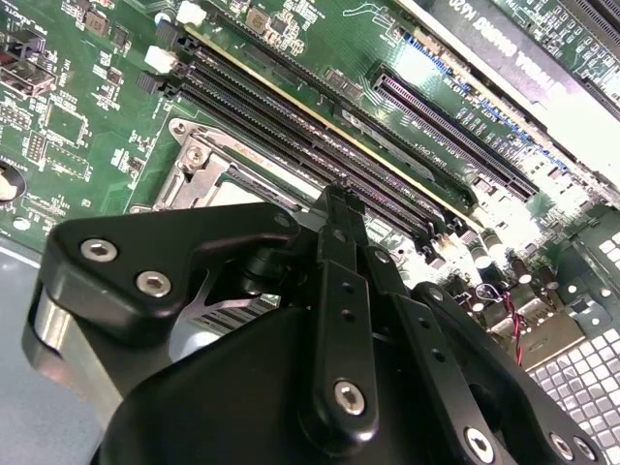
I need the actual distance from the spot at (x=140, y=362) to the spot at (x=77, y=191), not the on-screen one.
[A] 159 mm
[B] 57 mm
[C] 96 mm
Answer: A
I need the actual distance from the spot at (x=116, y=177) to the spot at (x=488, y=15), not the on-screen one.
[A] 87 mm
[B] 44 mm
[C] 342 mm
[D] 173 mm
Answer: D
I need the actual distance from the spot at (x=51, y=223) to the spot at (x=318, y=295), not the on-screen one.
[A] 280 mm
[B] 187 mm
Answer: B
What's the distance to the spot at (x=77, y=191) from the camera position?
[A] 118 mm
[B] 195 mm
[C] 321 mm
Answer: B
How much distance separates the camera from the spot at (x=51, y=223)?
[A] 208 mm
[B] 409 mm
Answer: A
